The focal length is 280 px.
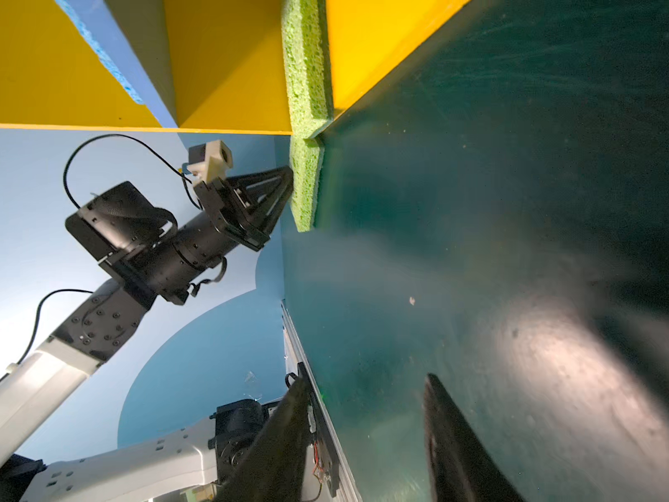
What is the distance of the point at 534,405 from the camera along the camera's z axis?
107mm

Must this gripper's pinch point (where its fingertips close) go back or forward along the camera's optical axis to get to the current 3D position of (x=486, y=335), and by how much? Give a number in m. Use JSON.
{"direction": "forward", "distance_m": 0.027}

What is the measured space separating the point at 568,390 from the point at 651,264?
1.94 inches

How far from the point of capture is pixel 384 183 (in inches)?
7.54

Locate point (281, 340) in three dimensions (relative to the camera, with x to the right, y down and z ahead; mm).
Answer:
(-140, 225, 805)

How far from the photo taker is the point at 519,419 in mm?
114

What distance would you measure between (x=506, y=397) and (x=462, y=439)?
7.2 centimetres

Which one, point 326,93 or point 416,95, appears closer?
point 416,95

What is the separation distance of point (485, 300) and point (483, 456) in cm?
7.3

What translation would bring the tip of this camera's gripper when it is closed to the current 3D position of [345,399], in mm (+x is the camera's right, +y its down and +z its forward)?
(7, 112, 232)

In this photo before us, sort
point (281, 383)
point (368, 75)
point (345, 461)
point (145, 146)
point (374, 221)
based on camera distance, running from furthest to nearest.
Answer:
1. point (281, 383)
2. point (145, 146)
3. point (345, 461)
4. point (374, 221)
5. point (368, 75)

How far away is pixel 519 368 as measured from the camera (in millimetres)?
111

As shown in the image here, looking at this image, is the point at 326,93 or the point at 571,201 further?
the point at 326,93

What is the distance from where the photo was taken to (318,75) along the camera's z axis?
21.9 centimetres

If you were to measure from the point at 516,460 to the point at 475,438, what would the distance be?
81 mm

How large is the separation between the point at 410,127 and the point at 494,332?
0.357 feet

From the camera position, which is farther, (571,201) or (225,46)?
(225,46)

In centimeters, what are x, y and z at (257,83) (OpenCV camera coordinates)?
(-7.4, -15.4, 27.4)

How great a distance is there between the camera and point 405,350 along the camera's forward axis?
0.193 metres

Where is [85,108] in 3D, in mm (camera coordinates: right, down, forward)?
(-193, -104, 230)

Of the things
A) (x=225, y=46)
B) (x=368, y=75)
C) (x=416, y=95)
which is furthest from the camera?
(x=225, y=46)

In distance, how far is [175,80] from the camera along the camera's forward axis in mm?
253

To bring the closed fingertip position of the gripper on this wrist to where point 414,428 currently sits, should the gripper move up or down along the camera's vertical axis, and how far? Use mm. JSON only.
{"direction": "down", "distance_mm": 68}

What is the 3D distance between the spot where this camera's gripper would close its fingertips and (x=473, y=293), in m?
0.071

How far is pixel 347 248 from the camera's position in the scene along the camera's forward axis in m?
0.270

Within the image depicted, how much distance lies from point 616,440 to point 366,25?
213mm

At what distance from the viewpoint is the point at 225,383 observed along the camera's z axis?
2.590 ft
